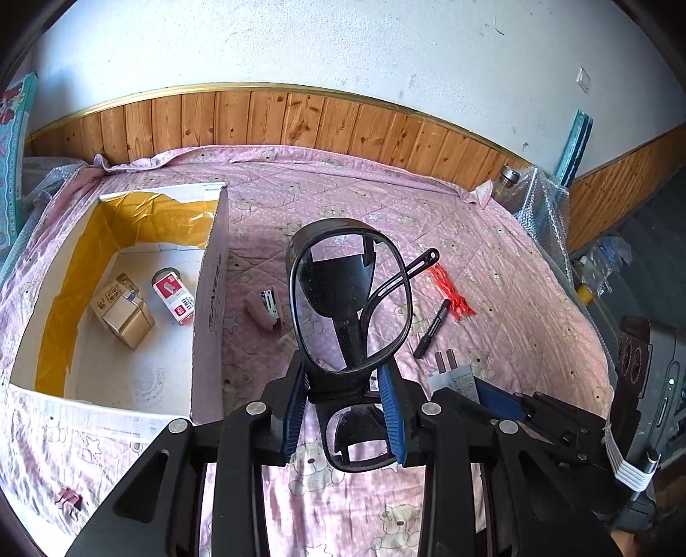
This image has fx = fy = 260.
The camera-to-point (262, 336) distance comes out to 318 millimetres.
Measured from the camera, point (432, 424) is 72 millimetres away.
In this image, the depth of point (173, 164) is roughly 537 millimetres.
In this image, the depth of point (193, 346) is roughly 162 millimetres.
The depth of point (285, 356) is 307 millimetres.
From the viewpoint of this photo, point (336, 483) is 219 millimetres away.
